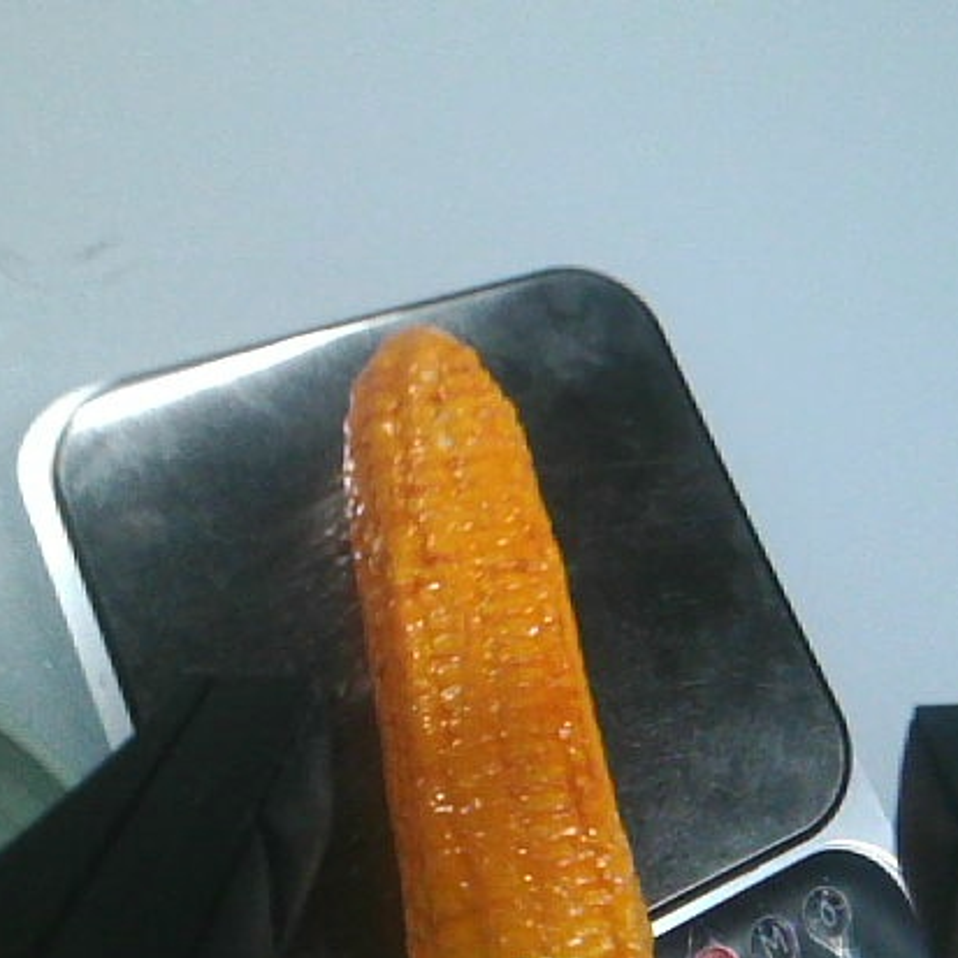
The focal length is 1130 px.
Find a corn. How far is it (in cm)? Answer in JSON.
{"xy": [525, 915], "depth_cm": 18.2}
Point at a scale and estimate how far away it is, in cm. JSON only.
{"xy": [182, 485], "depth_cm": 22.8}
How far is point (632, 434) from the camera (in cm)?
26.1
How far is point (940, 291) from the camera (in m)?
0.352
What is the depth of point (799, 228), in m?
0.345
